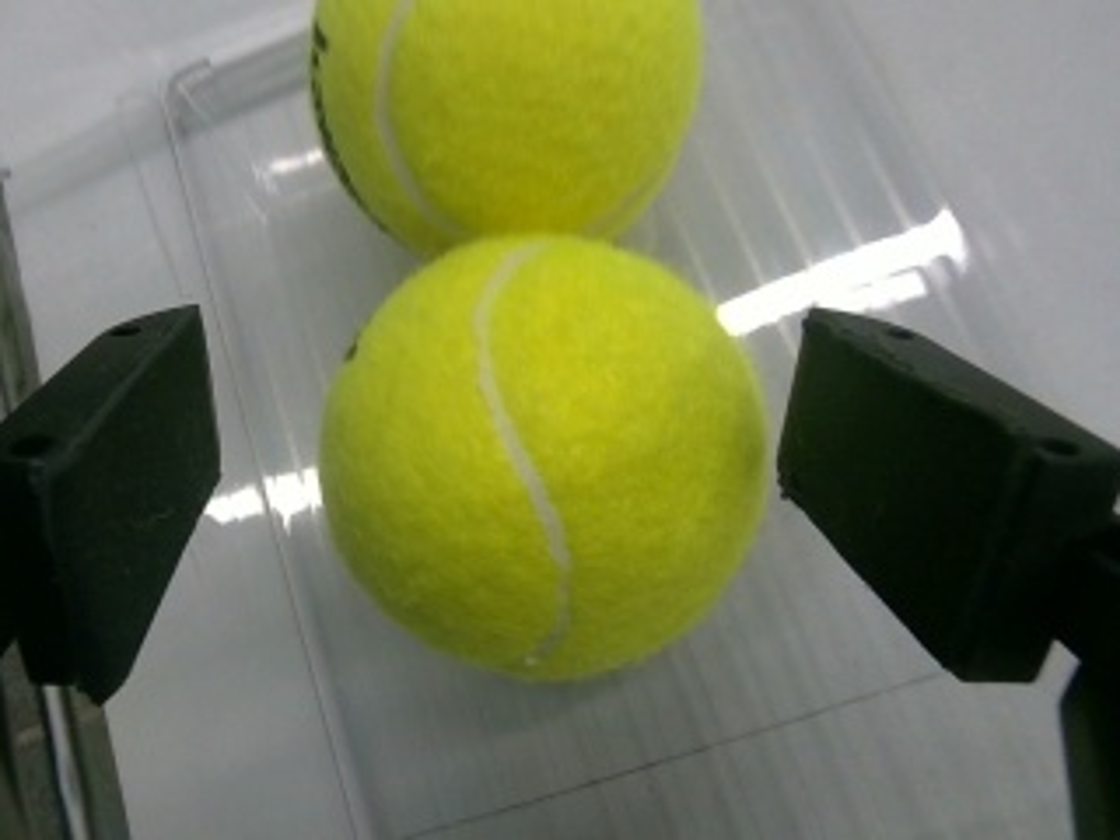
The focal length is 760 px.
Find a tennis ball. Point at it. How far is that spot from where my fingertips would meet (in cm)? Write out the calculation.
Where the fingertips would meet: at (484, 387), depth ≈ 10.8 cm
Tennis ball: at (540, 463), depth ≈ 9.1 cm
Ahead = object depth - fingertip depth = 9.1 - 10.8 = -1.7 cm
Right of the fingertips ≈ 0.6 cm
Down from the fingertips ≈ 1.0 cm
Total distance = √(ahead² + right² + down²) = √((-1.7)² + 0.6² + 1.0²) = 2.1 cm
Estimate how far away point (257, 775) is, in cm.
14.6
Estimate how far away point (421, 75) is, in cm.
10.8
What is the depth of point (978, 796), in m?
0.13
